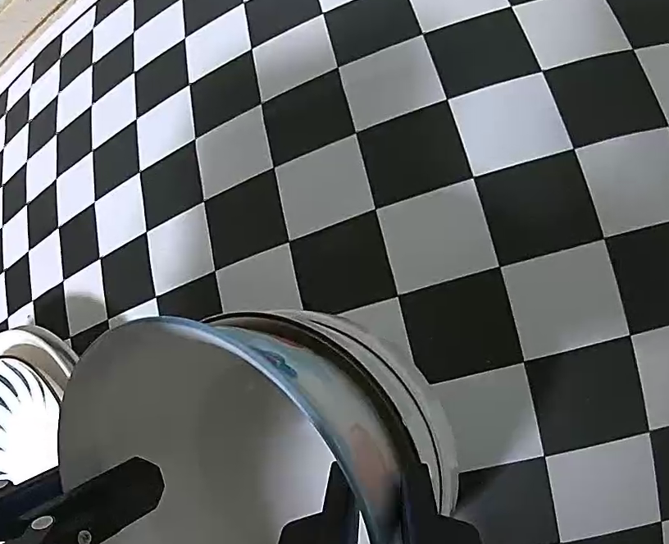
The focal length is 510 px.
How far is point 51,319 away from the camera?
0.996 ft

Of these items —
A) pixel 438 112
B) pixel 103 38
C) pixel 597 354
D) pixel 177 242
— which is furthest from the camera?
pixel 103 38

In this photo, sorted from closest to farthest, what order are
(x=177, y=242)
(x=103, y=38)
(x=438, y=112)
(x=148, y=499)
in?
(x=148, y=499)
(x=438, y=112)
(x=177, y=242)
(x=103, y=38)

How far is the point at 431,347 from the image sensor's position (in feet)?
0.64

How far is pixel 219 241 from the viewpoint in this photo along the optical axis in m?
0.25

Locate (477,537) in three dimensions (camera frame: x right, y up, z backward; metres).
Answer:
(0.027, -0.050, -0.084)

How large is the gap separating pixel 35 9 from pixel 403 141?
1.246 ft

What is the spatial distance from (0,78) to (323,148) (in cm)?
38.7

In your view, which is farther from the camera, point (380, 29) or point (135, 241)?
point (135, 241)

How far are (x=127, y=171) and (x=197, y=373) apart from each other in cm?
16.9

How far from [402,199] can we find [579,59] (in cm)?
9.9

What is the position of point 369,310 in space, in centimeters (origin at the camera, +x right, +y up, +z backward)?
(1.4, -1.6, -20.9)

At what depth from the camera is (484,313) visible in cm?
18.9

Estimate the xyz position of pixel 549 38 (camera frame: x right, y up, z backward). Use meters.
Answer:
(0.090, 0.105, -0.189)

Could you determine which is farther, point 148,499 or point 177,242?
point 177,242

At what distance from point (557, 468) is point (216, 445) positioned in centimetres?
13.0

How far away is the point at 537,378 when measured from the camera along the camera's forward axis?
0.582 feet

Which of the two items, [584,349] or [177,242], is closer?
[584,349]

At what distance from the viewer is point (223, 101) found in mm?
257

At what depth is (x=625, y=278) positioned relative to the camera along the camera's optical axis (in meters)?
0.17

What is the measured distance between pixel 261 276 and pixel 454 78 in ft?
0.41

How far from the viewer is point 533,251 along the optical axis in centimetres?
18.4

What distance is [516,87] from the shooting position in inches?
7.60
